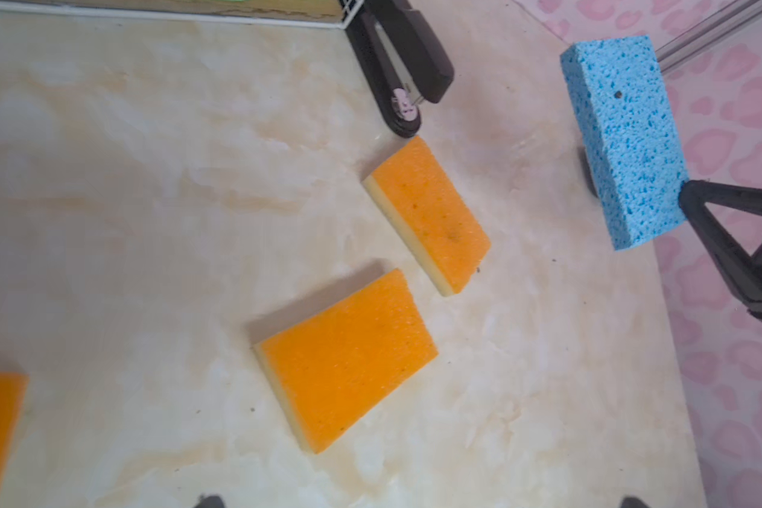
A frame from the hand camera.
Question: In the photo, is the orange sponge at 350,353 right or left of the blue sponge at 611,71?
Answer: left

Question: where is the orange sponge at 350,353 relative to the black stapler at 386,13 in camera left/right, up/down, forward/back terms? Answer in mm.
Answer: 19 to the left, 245 down, 57 back

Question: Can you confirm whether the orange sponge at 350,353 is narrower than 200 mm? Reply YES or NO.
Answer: YES

